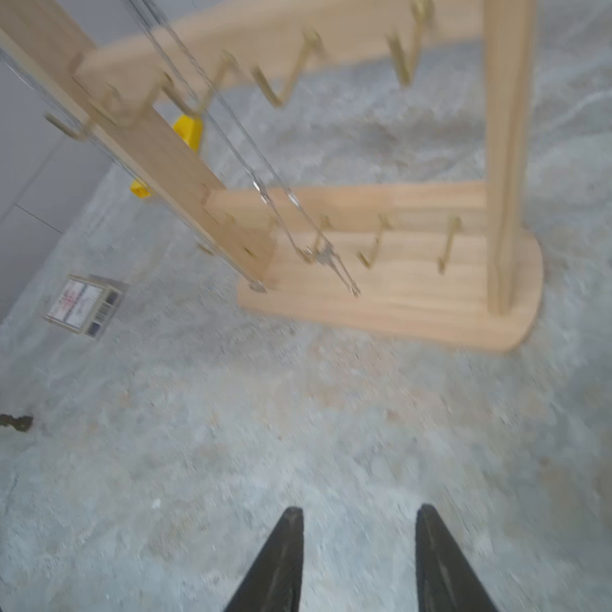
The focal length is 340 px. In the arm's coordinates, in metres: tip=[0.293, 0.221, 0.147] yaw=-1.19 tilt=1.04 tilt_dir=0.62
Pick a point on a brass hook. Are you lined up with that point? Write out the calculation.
Brass hook: pixel (313, 41)
Going straight down, the gripper lands at: (442, 532)
Error right in the image ≈ 0.003 m
Error up in the image ≈ 0.134 m
Image right, in the arm's axes = (cos(yaw), sin(yaw)) = (cos(-1.19), sin(-1.19)) = (0.372, -0.928)
Image up, in the arm's axes = (-sin(yaw), cos(yaw)) = (0.928, 0.372)
Move = error right × image right + error up × image up = 0.003 × (0.372, -0.928) + 0.134 × (0.928, 0.372) = (0.125, 0.047) m
Goal = tip + move = (0.293, 0.221) + (0.125, 0.047) = (0.418, 0.268) m
Length of the move = √(0.125² + 0.047²) = 0.134 m
Lined up (within 0.02 m)? 0.134 ≥ 0.02, so no
